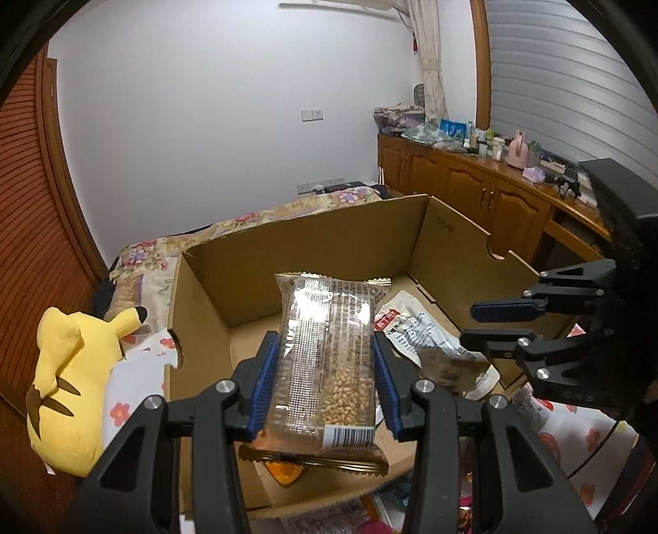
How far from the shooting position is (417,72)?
1597mm

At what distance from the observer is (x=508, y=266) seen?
203 mm

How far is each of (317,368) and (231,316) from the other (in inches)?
8.81

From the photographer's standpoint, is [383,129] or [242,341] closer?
[242,341]

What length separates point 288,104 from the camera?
152.6 cm

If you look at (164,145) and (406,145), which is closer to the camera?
(164,145)

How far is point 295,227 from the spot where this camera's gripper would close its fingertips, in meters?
0.156

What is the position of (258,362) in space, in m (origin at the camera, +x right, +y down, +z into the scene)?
(-0.026, 0.034, 0.091)

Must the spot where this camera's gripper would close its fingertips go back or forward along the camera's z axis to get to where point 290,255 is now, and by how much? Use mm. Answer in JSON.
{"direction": "forward", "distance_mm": 145}

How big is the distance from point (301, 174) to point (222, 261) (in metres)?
1.832

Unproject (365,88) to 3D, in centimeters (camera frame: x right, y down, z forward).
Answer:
(31.1, -148.5, 163.0)

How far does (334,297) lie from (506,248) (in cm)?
144.6

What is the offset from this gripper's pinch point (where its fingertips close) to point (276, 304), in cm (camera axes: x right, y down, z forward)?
(-6.2, 0.5, 17.5)

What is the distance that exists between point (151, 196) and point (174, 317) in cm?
187.1

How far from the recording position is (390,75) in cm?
160.6

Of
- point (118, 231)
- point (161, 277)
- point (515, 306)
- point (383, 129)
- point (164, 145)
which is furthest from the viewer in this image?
point (383, 129)

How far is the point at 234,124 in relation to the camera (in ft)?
4.798

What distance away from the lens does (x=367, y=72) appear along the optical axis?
5.056ft

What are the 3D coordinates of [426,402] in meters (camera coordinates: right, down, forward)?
(0.031, 0.041, 0.068)

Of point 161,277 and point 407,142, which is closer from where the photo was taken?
point 161,277

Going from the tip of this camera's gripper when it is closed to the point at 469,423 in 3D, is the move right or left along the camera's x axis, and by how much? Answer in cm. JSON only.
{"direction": "right", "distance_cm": 4.5}

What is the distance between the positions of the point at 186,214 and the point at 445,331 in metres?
1.944

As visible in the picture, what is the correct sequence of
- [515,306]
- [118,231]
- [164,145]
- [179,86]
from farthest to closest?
[118,231] > [164,145] > [179,86] > [515,306]

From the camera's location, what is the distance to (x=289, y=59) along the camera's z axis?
1303mm

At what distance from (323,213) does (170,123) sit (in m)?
1.741

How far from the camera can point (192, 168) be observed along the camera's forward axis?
4.973ft

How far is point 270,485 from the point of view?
0.512ft
